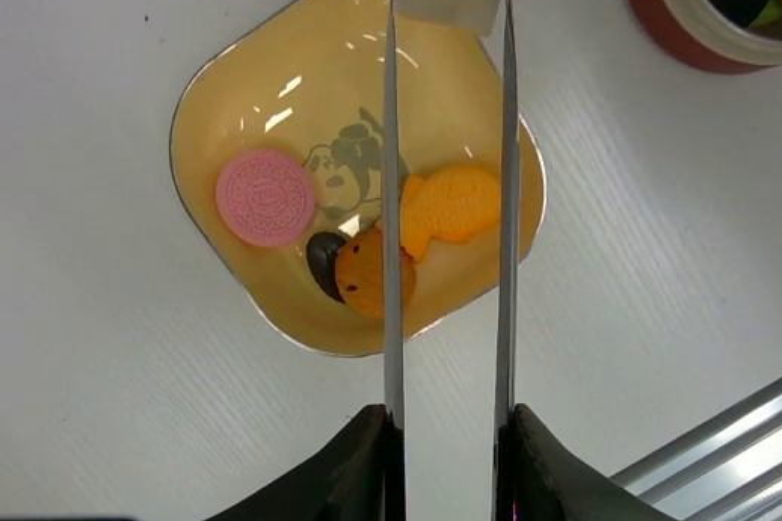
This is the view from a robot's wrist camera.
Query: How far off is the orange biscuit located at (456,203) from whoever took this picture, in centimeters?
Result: 27
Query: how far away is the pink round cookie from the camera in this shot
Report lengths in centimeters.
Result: 27
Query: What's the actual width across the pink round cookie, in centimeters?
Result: 4
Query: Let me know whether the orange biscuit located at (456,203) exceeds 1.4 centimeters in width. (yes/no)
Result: yes
